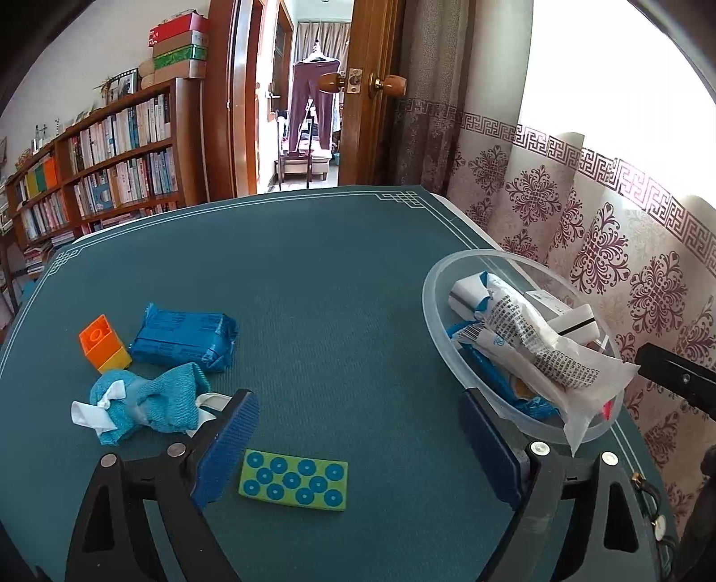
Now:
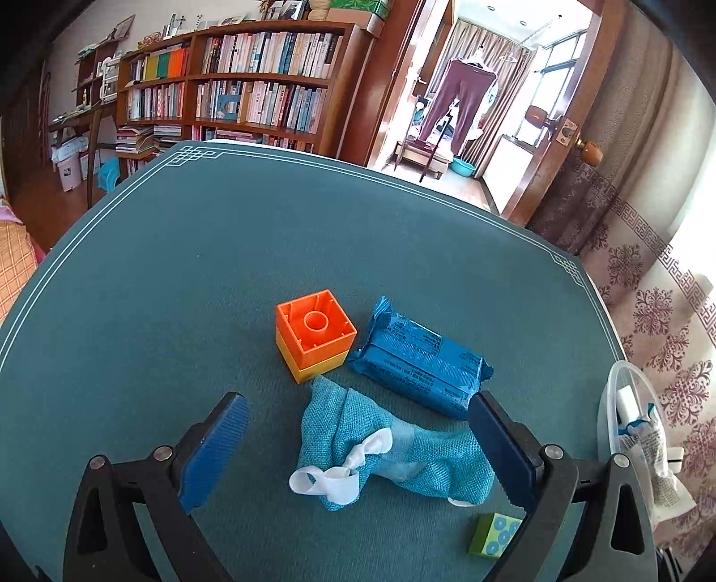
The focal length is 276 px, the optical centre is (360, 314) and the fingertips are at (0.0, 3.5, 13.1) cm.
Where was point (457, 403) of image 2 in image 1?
[191, 357]
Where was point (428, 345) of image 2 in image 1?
[174, 322]
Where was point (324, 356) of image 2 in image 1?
[103, 354]
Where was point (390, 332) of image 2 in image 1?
[148, 325]
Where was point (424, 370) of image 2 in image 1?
[167, 341]
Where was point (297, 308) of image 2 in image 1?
[87, 332]
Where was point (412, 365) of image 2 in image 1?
[160, 340]
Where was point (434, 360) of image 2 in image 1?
[177, 331]
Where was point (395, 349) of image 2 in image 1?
[149, 334]
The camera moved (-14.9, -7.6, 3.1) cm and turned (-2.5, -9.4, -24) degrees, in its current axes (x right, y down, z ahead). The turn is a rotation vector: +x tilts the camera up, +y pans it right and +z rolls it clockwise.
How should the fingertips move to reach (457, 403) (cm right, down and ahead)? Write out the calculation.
Same point in image 1: (191, 357)
Lens distortion: too large to triangulate
Depth ≈ 15.4 cm
Right of the camera ≈ 5.9 cm
Down from the camera ≈ 5.3 cm
Offset = (right, down, depth) - fingertips = (5.9, 5.3, 15.4) - (0.0, 3.5, 13.1) = (5.9, 1.8, 2.3) cm
If I closed now, would that point be between the fingertips? no
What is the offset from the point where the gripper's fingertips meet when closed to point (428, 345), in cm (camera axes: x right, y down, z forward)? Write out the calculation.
Same point in image 1: (174, 322)
Lens distortion: too large to triangulate
Depth ≈ 17.4 cm
Right of the camera = (x - centre x) · depth / focal length = (428 - 360) · 17.4 / 276 = 4.3 cm
Down from the camera = (y - centre y) · depth / focal length = (345 - 314) · 17.4 / 276 = 2.0 cm
Offset = (right, down, depth) - fingertips = (4.3, 2.0, 17.4) - (0.0, 3.5, 13.1) = (4.3, -1.5, 4.3) cm
If I closed now, would that point be between the fingertips? no
